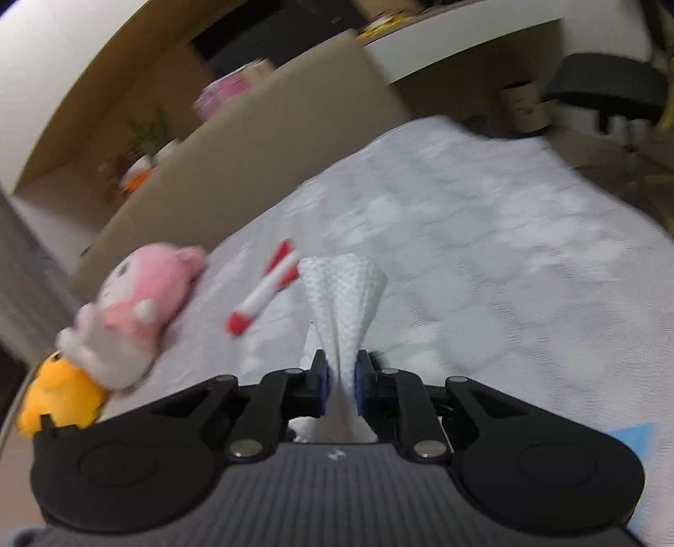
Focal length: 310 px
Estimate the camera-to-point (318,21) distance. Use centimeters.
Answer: 98.8
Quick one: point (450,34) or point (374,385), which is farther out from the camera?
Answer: point (450,34)
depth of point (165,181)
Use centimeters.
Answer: 84.9
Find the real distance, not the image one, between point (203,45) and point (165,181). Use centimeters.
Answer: 72.3
